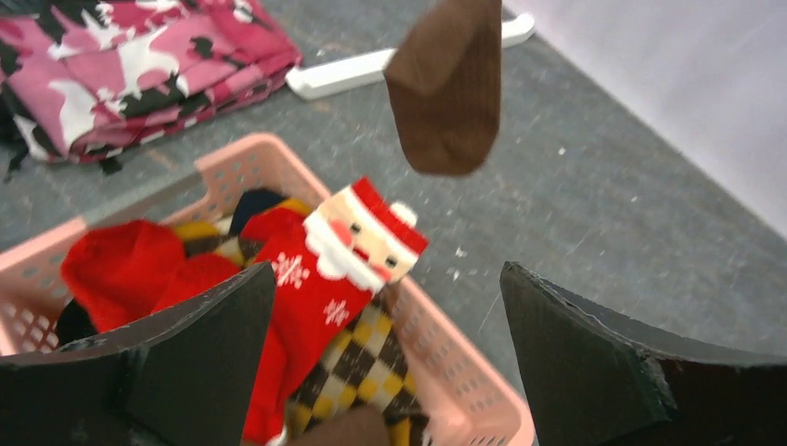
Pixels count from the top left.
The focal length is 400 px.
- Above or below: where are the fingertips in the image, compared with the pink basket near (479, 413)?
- above
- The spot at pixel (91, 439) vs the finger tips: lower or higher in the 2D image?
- lower
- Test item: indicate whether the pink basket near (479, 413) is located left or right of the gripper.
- right
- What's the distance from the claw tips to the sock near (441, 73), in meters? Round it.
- about 0.12 m
